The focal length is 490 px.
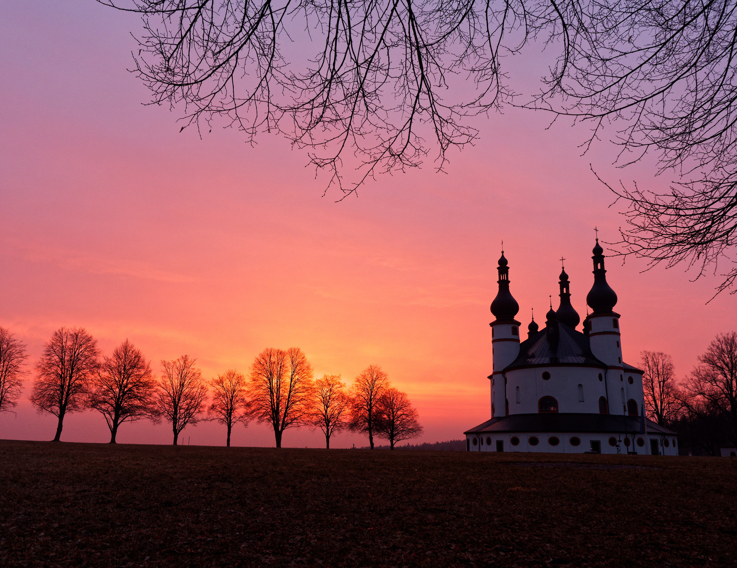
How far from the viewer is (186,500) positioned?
39.9 ft

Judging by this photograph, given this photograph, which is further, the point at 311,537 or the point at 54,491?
the point at 54,491

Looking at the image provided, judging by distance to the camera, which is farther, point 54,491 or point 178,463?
point 178,463

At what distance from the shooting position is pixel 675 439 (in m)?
55.7

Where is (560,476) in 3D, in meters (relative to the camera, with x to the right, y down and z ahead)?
(6.39, 6.39, 16.42)

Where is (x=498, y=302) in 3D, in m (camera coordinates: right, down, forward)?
(16.46, 2.30, 62.75)

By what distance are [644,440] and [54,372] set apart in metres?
61.6

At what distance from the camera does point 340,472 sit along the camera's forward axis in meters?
17.2

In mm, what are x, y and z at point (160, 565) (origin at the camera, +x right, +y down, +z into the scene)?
(-3425, 4617, 8117)

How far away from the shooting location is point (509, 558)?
8383 mm

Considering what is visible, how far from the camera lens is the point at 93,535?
30.9ft

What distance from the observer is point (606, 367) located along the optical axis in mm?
56062

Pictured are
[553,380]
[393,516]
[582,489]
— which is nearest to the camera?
[393,516]

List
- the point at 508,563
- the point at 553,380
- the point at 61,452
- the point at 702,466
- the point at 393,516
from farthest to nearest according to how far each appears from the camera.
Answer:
the point at 553,380 → the point at 61,452 → the point at 702,466 → the point at 393,516 → the point at 508,563

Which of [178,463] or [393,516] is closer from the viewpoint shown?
[393,516]

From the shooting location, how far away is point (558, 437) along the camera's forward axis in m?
50.2

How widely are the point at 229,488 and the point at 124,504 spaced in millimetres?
2876

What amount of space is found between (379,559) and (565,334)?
5623cm

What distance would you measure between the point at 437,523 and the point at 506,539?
5.22 ft

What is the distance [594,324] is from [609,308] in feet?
8.50

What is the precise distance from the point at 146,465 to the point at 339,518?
10129mm

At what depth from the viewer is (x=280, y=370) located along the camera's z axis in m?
63.9

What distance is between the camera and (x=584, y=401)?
5356 cm
